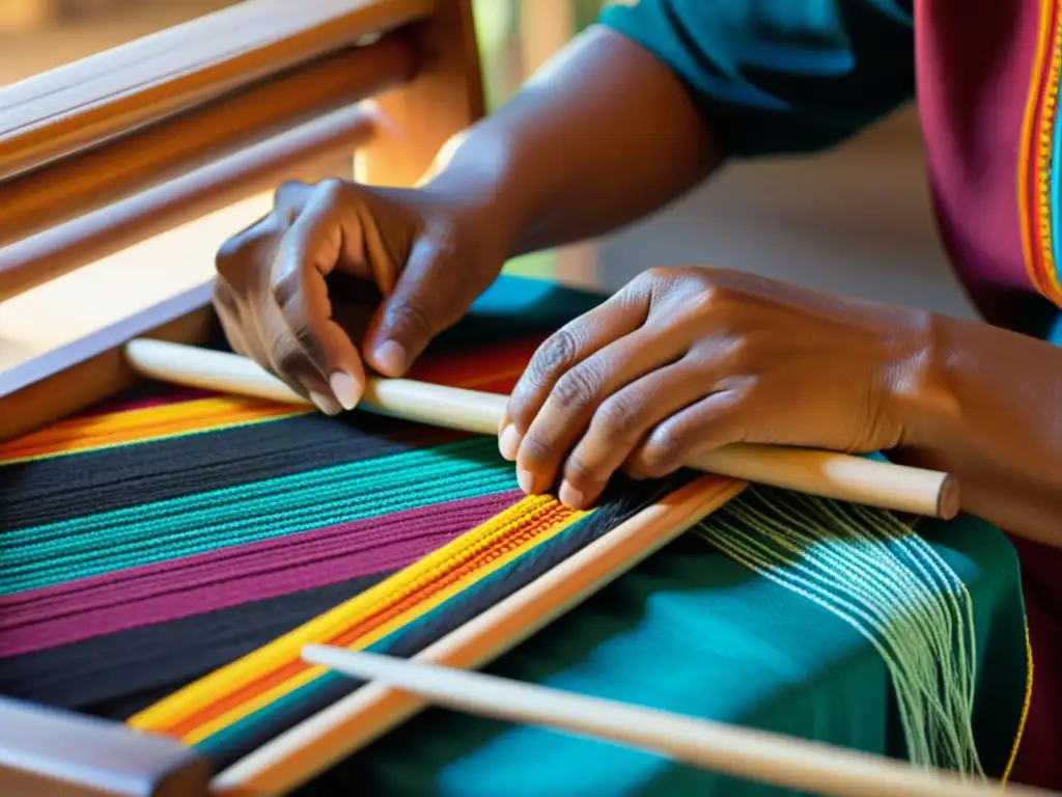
I want to know how far the point at [159, 416] is from the camera. Don't use digits. Eighty-two centimetres
Let me know the depth of the point at [657, 651]. Don't use digits. Sixty-five centimetres
Depth to the wooden stick located at [488, 415], please. Don't use digits. Seventy-six centimetres
quick q: the point at [1014, 506] under 60 centimetres from the cam? Return a boolean. False
Estimate the distance between the camera and the point at [1054, 441]. Don't use digits. Seventy-three centimetres
How distant is the point at [1014, 506] from the wooden stick located at [488, 415]? Don't use digits. Nineteen centimetres
